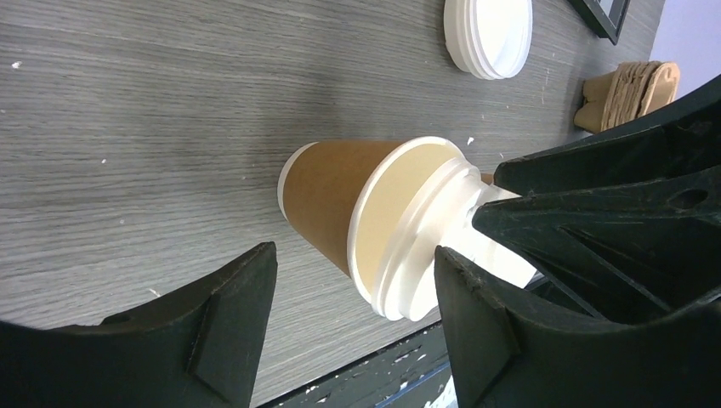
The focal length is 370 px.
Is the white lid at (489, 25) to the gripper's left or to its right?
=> right
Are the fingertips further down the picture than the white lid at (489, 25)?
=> yes
